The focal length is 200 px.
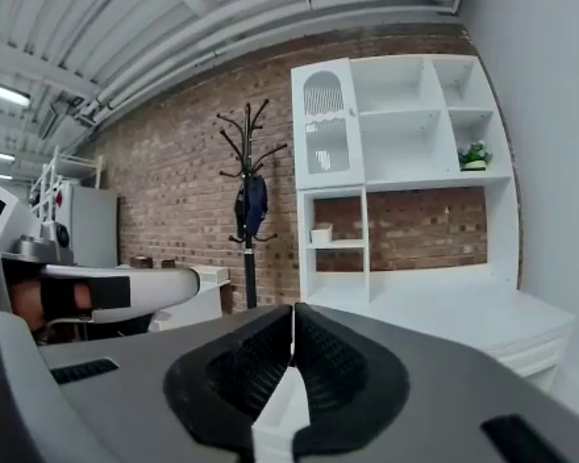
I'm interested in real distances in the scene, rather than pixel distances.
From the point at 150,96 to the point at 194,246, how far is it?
1809mm

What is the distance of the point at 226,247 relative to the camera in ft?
4.593

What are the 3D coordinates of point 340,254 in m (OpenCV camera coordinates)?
(0.294, 0.137, 1.147)

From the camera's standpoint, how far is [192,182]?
1482 mm

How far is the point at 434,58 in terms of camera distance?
637 mm

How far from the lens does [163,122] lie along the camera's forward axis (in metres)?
1.595

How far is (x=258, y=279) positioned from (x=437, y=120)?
137.5 cm

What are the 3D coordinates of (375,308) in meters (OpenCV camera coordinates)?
(0.350, 0.322, 0.770)

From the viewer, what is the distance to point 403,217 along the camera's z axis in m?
1.029

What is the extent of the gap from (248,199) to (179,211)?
95.1 cm

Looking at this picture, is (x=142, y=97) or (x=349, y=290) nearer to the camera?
(x=349, y=290)

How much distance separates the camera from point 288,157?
1.220 meters

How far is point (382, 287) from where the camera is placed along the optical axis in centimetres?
98.2

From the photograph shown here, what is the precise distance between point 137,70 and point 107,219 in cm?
151.5

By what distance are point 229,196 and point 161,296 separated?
1.326 m

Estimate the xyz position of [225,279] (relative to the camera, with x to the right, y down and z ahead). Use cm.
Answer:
(-44.2, 33.9, 135.8)

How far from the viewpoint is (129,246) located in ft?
5.969

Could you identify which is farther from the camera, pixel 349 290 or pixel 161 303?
pixel 349 290

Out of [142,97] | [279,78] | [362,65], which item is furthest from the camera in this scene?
[142,97]

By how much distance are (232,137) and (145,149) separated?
1126 mm

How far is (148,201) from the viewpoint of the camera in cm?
168.5

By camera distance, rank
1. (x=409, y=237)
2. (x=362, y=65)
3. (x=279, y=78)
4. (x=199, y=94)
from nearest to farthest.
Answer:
(x=362, y=65) → (x=409, y=237) → (x=279, y=78) → (x=199, y=94)
